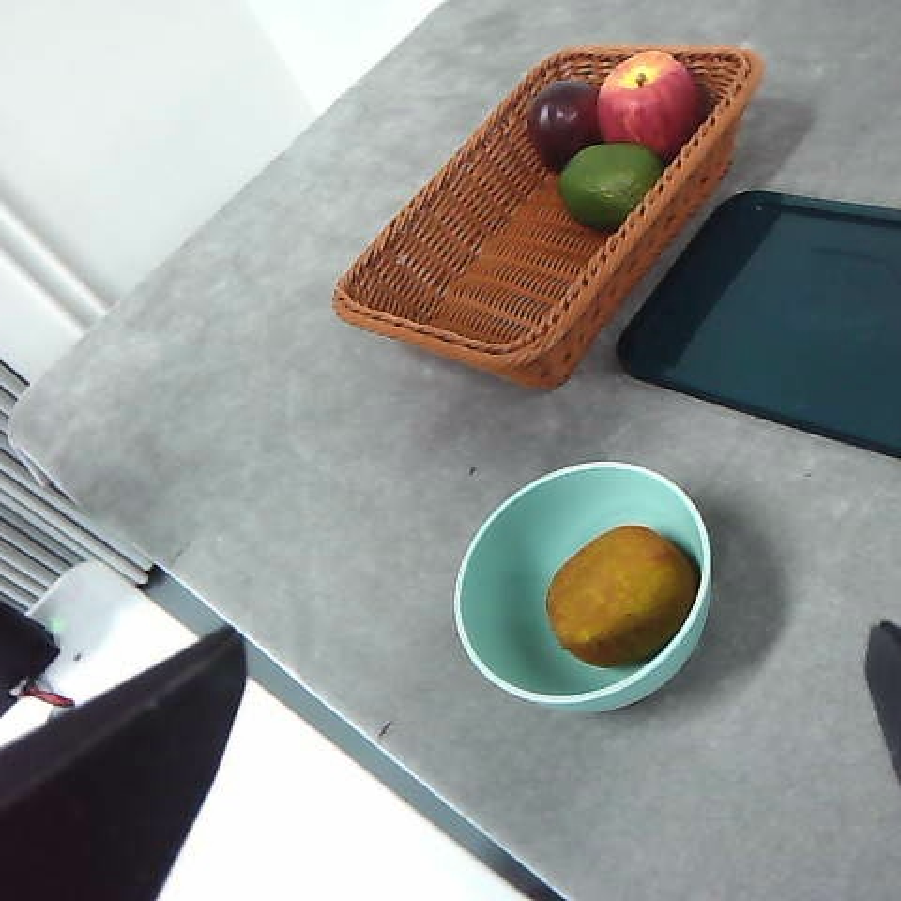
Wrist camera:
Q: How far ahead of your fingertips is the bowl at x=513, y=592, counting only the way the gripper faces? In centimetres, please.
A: approx. 25.8 cm
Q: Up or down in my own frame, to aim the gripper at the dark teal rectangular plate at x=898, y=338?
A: down
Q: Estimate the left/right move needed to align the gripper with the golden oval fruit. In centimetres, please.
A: 2.9 cm right
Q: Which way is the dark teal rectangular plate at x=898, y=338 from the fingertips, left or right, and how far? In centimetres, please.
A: 18.3 cm right
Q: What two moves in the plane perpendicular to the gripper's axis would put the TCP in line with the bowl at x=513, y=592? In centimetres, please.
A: 2.1 cm left, 14.4 cm down
